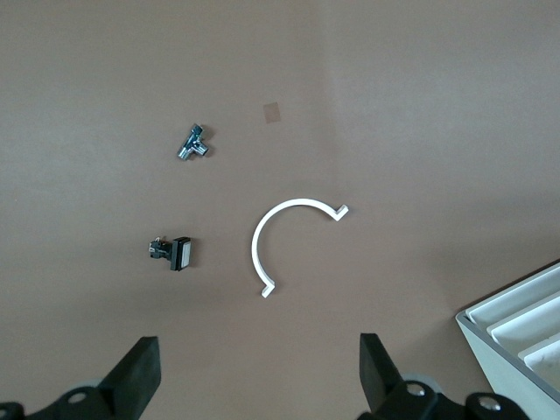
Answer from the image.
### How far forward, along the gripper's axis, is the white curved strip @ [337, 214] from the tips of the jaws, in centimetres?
38.3

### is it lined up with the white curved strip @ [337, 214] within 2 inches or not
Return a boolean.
False

